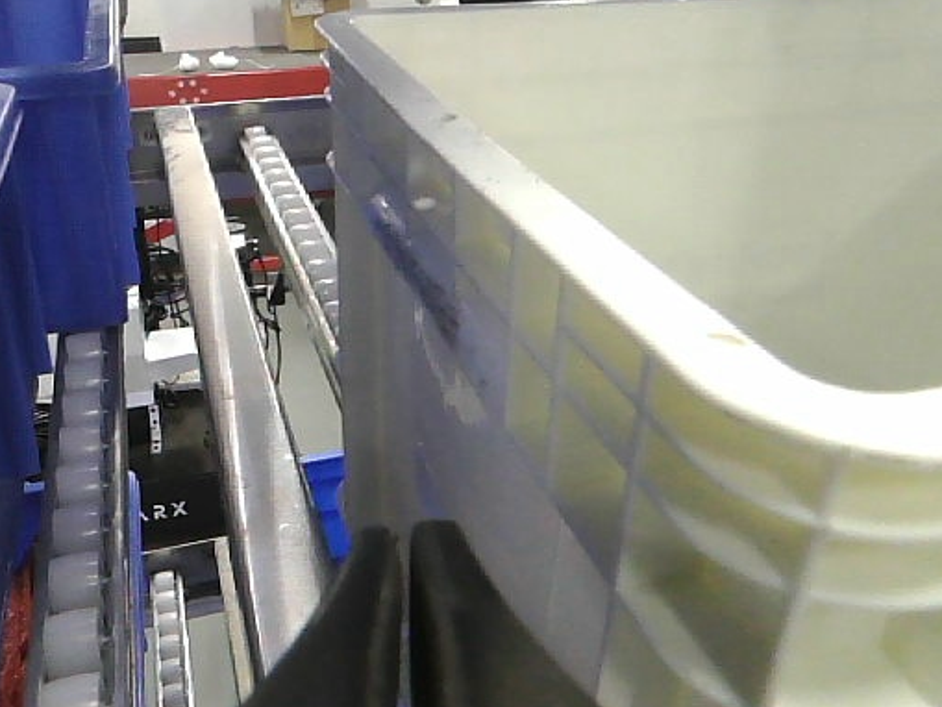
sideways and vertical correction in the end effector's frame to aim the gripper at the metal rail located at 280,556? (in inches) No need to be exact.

left 2 in, then down 5 in

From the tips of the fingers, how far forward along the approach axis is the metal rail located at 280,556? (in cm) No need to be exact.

21 cm

